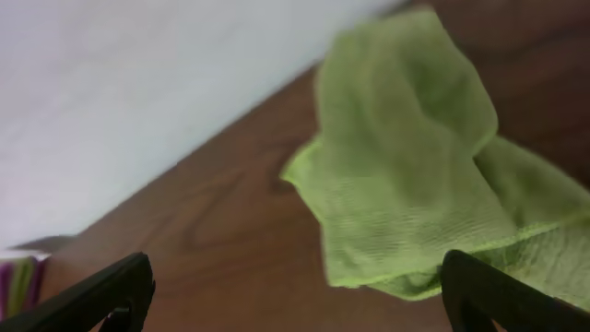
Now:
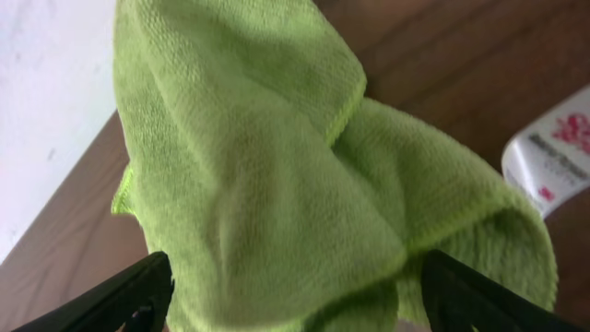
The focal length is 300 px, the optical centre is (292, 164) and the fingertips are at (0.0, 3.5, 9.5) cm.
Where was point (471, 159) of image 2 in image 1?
[575, 184]
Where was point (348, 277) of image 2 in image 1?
[479, 240]
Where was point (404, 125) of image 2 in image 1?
[524, 156]
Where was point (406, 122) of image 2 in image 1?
[526, 154]
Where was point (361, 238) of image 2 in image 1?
[491, 220]
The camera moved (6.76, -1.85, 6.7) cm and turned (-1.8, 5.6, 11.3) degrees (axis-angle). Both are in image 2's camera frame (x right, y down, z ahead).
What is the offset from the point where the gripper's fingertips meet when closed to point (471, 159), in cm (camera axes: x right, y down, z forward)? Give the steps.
Match in image 1: (575, 184)
Lens distortion: small
Corrected for the turn = (575, 184) rotated by (1.8, -5.6, -11.3) degrees = (522, 125)
Disparity in x = 522 - 471 = 51 px
Pixels from centre = 522 - 292 = 230 px
Depth = (focal length * move right - pixels from centre * move ahead) / disparity = (300 * 6.76 - 230 * 6.7) / 51 = (2028 - 1541) / 51 = 487 / 51 = 9.5 cm
Right of the camera = (x - centre x) * depth / focal length = (471 - 292) * 9.5 / 300 = 5.7 cm
Down from the camera = (y - centre y) * depth / focal length = (159 - 164) * 9.5 / 300 = -0.2 cm
From the fingertips = (right, down, depth) - fingertips = (5.7, -0.2, 9.5) - (0.0, 3.5, 9.5) = (5.7, -3.7, 0.0) cm
If I closed now, would that point be between the fingertips? no
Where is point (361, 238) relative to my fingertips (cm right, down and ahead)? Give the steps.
Match in image 1: (491, 220)
Lens distortion: small
Corrected for the turn = (491, 220) rotated by (1.8, -5.6, -11.3) degrees = (456, 173)
Disparity in x = 456 - 361 = 95 px
Pixels from centre = 456 - 292 = 164 px
Depth = (focal length * move right - pixels from centre * move ahead) / disparity = (300 * 6.76 - 164 * 6.7) / 95 = (2028 - 1098.8) / 95 = 929.2 / 95 = 9.8 cm
Right of the camera = (x - centre x) * depth / focal length = (361 - 292) * 9.8 / 300 = 2.3 cm
Down from the camera = (y - centre y) * depth / focal length = (238 - 164) * 9.8 / 300 = 2.4 cm
From the fingertips = (right, down, depth) - fingertips = (2.3, 2.4, 9.8) - (0.0, 3.5, 9.5) = (2.3, -1.1, 0.3) cm
If I closed now, would that point be between the fingertips? maybe
